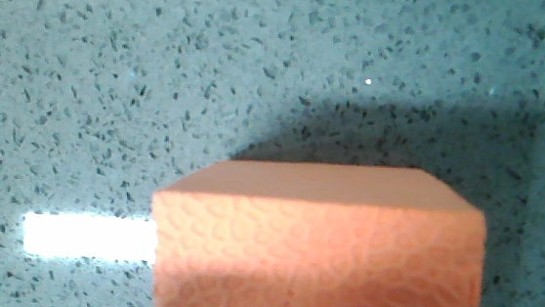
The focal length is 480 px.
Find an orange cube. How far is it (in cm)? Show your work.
Pixel: (317, 286)
Edge pixels: (154, 299), (479, 299)
Size in pixels = 479 − 154 = 325 px
Real size ≈ 5.9 cm
Distance from the camera = focal length × real size ÷ size in pixels = 480 × 5.9 ÷ 325 = 8.7 cm
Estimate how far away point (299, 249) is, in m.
0.09
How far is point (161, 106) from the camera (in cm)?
14.6
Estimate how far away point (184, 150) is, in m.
0.15
